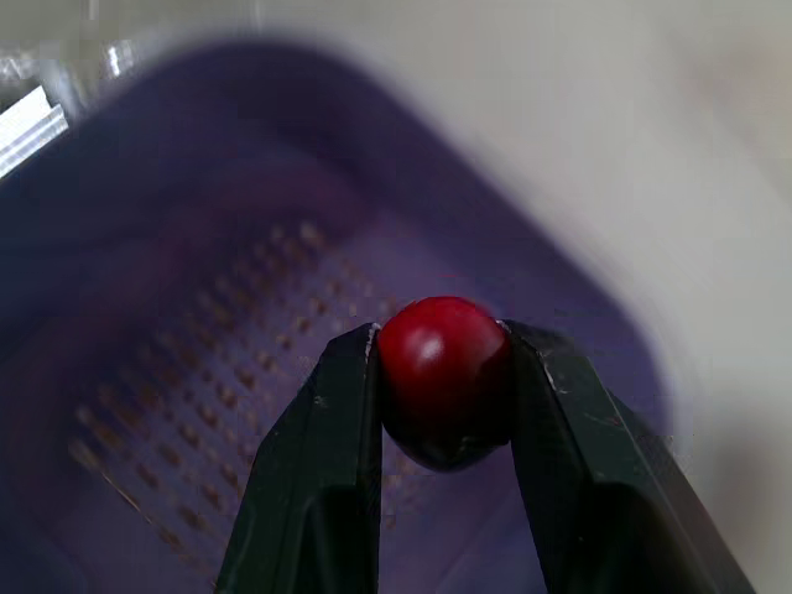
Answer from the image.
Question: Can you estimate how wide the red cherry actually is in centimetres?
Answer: 2.2

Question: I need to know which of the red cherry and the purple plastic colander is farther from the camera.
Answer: purple plastic colander

